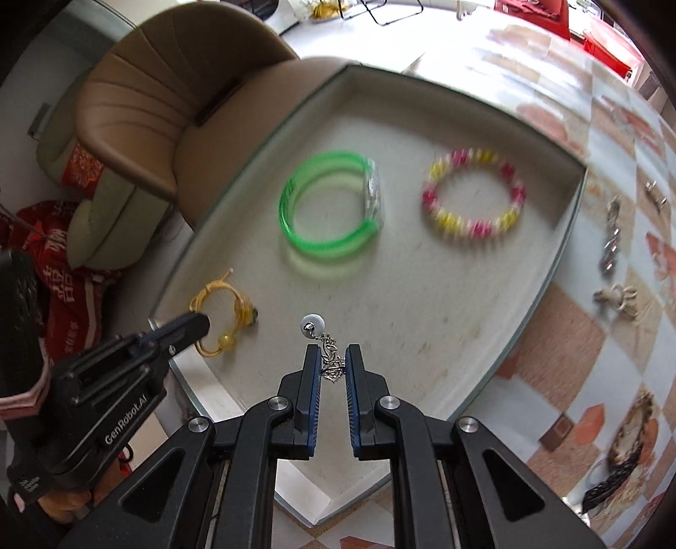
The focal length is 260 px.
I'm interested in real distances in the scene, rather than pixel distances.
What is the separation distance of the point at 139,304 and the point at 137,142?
3.312ft

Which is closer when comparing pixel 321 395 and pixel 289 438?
pixel 289 438

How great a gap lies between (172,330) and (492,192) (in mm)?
227

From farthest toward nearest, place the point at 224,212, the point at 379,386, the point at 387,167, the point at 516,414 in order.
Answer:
the point at 224,212
the point at 387,167
the point at 516,414
the point at 379,386

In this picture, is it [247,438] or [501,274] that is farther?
[501,274]

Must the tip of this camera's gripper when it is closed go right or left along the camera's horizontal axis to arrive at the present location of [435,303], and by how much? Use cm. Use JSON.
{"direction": "right", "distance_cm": 6.0}

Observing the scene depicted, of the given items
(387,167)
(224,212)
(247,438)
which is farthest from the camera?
(224,212)

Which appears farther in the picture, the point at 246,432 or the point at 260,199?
the point at 260,199

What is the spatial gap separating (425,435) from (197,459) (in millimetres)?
63

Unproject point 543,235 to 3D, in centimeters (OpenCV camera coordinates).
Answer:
(13.6, -3.4, 12.4)

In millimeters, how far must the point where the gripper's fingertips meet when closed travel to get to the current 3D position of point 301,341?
43

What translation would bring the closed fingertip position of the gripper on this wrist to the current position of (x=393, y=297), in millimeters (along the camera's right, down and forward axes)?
(36, -31, 23)

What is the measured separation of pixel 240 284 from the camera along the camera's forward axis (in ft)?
0.633

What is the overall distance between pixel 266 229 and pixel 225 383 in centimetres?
12.6

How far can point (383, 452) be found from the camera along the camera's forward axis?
0.067 meters

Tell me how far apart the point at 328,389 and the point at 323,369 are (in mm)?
39

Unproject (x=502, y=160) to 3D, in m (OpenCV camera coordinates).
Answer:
(0.118, -0.089, 0.135)

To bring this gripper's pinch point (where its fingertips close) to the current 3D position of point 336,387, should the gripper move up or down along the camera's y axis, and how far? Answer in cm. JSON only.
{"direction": "down", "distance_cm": 2.6}

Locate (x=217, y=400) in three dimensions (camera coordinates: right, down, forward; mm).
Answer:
(-87, 86, 172)

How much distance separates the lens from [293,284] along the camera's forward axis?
176 mm

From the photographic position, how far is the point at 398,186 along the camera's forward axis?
0.533ft

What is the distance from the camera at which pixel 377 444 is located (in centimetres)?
6.6

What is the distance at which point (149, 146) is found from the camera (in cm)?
45.8

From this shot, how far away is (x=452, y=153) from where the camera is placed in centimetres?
15.2

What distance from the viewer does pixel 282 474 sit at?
14.4 cm

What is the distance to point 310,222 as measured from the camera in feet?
0.591

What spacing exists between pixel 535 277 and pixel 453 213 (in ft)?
0.219
